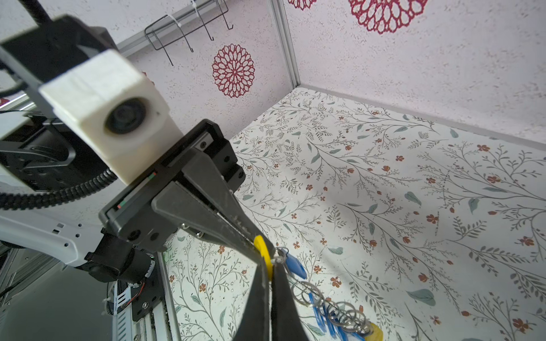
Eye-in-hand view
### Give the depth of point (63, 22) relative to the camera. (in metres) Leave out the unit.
0.073

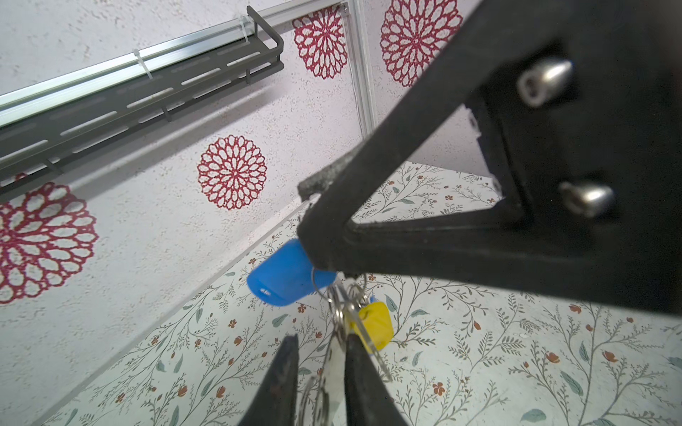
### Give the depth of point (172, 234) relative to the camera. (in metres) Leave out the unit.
0.531

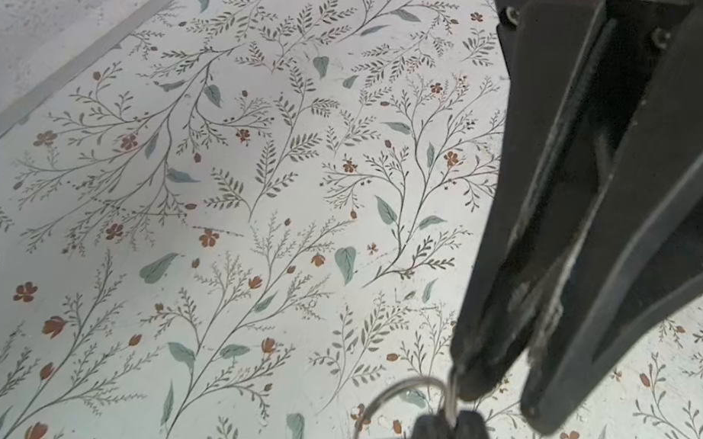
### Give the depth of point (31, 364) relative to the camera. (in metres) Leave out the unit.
0.466

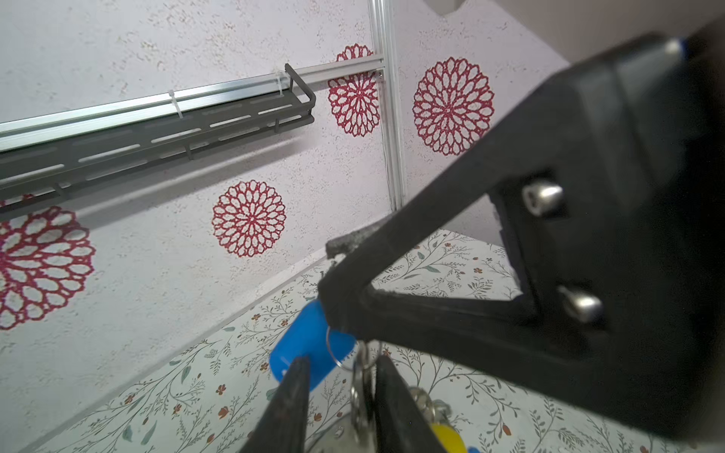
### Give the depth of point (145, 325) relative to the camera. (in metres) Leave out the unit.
0.505

